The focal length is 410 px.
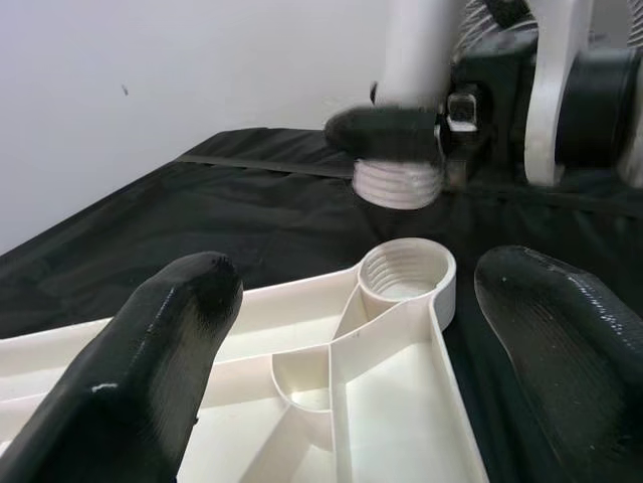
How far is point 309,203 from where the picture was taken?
37.7cm

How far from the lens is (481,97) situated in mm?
161

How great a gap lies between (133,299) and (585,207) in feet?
1.00

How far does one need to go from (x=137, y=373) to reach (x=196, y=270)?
29 millimetres

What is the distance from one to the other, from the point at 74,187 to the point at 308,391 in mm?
436

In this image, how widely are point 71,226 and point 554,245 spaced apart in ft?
1.60

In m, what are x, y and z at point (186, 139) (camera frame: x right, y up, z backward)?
(-0.199, 0.145, -0.591)

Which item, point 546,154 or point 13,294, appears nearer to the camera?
point 546,154

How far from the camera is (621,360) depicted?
5.8cm

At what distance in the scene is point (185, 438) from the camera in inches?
2.85

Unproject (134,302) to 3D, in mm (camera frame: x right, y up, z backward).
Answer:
(-34, -11, -72)

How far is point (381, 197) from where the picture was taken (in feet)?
0.65

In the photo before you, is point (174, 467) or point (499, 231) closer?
point (174, 467)

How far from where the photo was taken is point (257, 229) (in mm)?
364

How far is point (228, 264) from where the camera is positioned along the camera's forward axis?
0.323 ft

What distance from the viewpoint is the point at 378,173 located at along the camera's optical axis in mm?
192

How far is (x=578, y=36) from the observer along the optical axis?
0.460ft

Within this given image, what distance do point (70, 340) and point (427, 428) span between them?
22.9 cm

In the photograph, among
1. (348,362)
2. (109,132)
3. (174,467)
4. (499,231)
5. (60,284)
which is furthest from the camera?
(109,132)

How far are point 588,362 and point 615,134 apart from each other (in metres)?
0.11

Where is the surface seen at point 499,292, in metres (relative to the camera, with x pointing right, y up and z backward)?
(0.039, -0.012, -0.091)

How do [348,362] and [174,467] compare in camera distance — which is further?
[348,362]

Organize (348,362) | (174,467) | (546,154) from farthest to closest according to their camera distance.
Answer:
1. (348,362)
2. (546,154)
3. (174,467)
